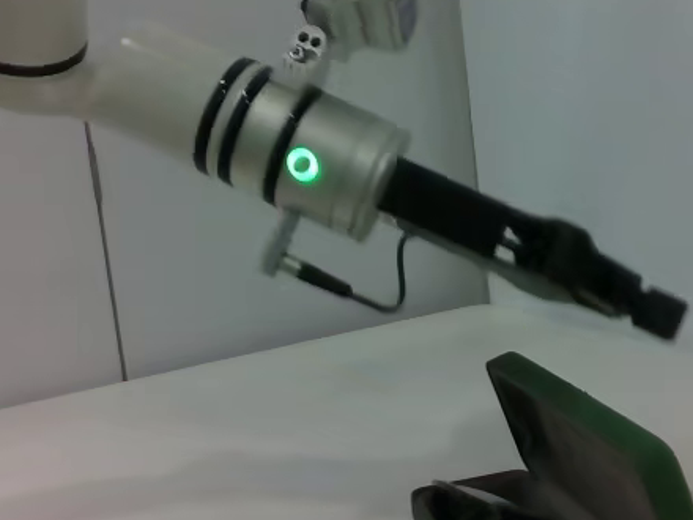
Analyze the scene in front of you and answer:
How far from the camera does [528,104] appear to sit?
0.927m

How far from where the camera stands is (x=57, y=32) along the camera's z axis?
44.4cm

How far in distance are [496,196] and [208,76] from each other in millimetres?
593

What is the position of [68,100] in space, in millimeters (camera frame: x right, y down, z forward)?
(-132, -77, 466)

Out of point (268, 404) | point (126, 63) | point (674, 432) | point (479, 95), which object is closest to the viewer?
point (126, 63)

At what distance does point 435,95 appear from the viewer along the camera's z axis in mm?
1020

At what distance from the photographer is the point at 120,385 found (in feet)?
2.951

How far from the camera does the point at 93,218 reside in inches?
34.59

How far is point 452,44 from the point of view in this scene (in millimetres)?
1021

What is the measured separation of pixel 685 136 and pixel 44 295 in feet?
1.851

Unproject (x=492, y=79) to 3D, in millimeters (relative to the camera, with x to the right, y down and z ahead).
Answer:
(151, -187, 976)

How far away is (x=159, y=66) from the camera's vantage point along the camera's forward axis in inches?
17.98

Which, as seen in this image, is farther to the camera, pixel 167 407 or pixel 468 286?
pixel 468 286

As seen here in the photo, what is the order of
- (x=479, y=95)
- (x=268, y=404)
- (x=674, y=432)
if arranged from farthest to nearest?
(x=479, y=95)
(x=268, y=404)
(x=674, y=432)

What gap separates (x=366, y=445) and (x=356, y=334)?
325 millimetres

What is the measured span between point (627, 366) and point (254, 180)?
44.1 centimetres

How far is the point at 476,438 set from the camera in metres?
0.661

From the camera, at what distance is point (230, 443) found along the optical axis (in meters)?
0.708

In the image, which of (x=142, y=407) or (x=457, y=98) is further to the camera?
(x=457, y=98)

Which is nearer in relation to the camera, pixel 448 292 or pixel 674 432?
pixel 674 432

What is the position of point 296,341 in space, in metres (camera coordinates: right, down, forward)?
(-0.051, 0.083, 0.987)

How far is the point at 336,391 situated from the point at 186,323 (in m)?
0.197

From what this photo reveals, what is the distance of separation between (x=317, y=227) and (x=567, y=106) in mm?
281
